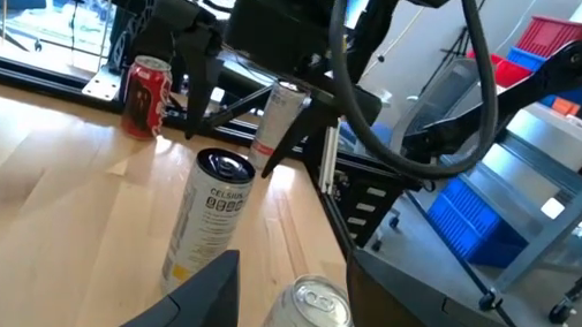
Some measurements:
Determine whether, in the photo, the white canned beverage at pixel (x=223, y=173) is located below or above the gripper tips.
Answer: Above.
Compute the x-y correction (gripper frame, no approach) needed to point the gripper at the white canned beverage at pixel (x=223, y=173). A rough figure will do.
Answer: 40 mm to the left and 29 mm down.
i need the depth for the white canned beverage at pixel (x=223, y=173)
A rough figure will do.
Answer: 308 mm.
